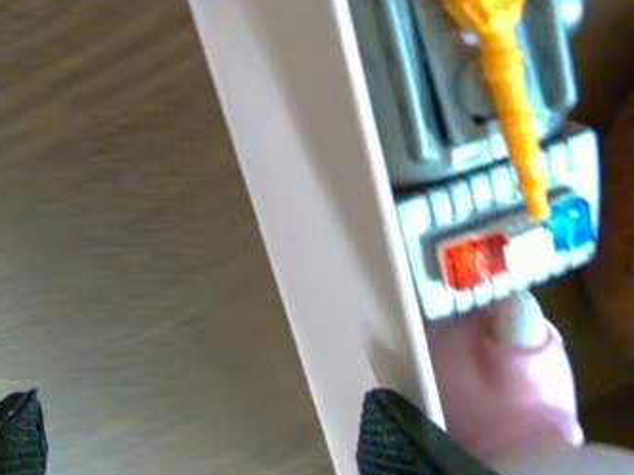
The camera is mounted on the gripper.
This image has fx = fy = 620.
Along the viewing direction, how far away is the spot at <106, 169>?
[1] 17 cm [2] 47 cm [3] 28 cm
[1] 17 cm
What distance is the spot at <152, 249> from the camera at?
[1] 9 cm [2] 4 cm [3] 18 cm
[3] 18 cm
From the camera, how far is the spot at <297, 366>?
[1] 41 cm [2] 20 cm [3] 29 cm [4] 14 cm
[2] 20 cm
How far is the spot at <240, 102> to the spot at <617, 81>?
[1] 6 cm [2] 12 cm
[2] 12 cm
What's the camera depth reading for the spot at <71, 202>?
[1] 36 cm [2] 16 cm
[2] 16 cm
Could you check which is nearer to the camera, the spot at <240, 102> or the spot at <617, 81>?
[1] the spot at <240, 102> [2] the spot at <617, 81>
[1] the spot at <240, 102>
